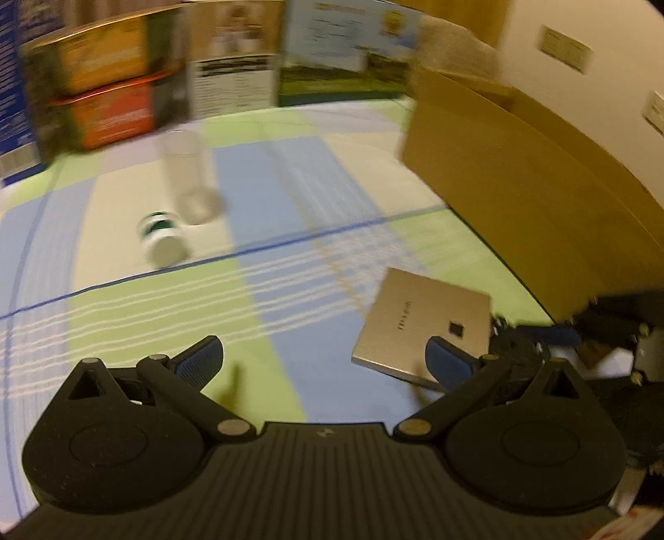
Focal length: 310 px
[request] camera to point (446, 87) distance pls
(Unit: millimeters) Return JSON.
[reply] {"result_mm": 267}
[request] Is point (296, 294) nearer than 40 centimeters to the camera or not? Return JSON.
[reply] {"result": true}
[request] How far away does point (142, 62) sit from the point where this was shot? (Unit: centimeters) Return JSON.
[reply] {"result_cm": 27.0}
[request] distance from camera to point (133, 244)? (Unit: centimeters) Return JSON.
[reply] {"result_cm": 23.1}
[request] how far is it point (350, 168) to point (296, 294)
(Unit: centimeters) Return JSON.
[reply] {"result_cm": 18.9}
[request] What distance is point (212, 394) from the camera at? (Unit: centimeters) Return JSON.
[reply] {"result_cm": 16.5}
